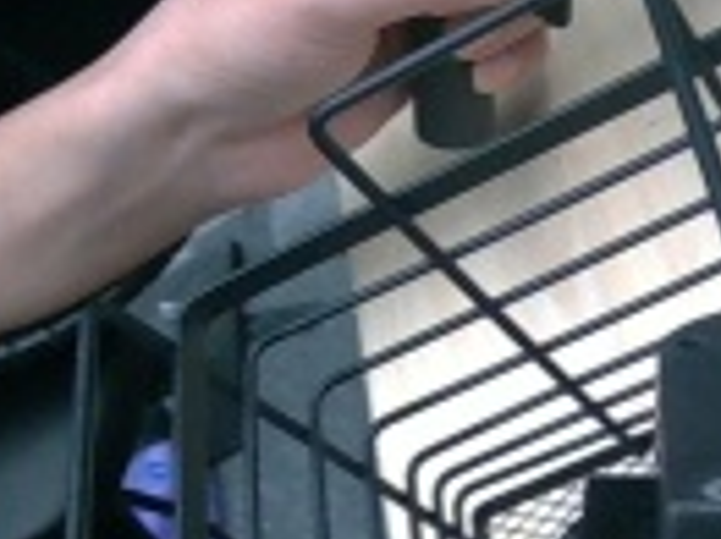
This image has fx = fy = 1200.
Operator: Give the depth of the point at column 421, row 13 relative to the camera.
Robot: ~0.294 meters
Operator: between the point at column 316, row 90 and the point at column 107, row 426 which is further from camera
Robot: The point at column 107, row 426
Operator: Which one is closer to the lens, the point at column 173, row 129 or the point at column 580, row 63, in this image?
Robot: The point at column 173, row 129
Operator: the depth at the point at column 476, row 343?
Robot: ~0.350 meters
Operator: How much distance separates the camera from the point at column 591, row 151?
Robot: ~0.358 meters
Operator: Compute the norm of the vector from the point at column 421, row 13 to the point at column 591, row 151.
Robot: ~0.088 meters
